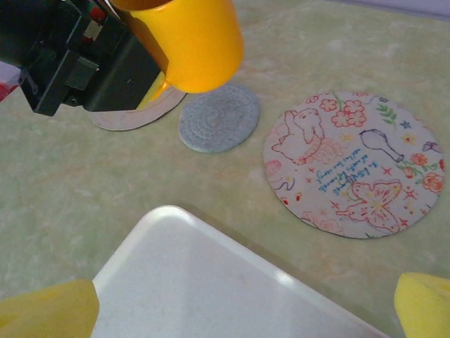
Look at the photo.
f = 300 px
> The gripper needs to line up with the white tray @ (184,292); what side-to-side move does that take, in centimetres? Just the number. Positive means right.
-5.4
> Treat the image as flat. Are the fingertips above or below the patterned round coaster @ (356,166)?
below
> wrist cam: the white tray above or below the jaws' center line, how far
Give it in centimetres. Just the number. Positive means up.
-14.8
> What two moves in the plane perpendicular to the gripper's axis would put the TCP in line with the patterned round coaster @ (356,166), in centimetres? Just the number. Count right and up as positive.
[+11.7, -5.1]
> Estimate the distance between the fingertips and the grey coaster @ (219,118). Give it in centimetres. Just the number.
30.4
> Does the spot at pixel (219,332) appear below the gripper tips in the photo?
yes
